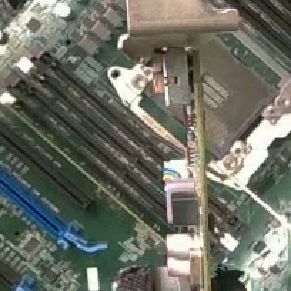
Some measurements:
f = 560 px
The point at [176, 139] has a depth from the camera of 323 millimetres.
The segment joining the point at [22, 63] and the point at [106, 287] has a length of 137 millimetres.
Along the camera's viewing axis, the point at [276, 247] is 330 millimetres out.
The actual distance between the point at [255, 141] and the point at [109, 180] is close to 86 millimetres.
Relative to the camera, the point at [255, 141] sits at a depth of 317 millimetres.
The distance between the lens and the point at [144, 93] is 321 millimetres.
